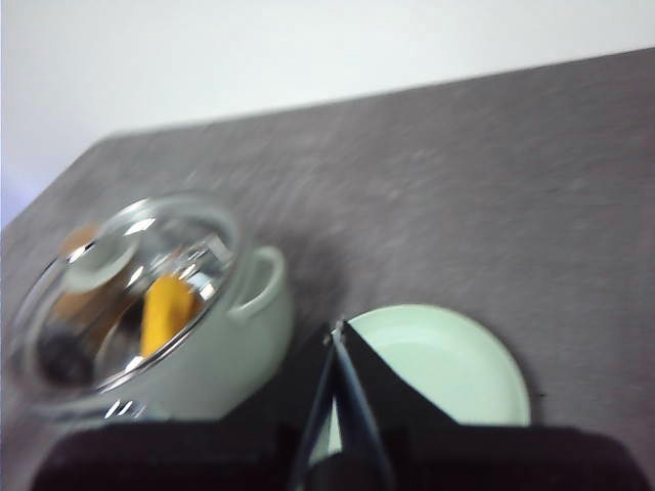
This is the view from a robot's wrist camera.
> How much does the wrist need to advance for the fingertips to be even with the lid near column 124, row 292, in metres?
The remaining forward travel before the fingers are even with the lid near column 124, row 292 is 0.328 m.
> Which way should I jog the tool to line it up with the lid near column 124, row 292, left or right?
The lid near column 124, row 292 is positioned to the gripper's left.
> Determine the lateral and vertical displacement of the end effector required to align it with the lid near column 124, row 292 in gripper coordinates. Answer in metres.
The alignment correction needed for the lid near column 124, row 292 in the gripper's frame is 0.225 m left and 0.154 m down.
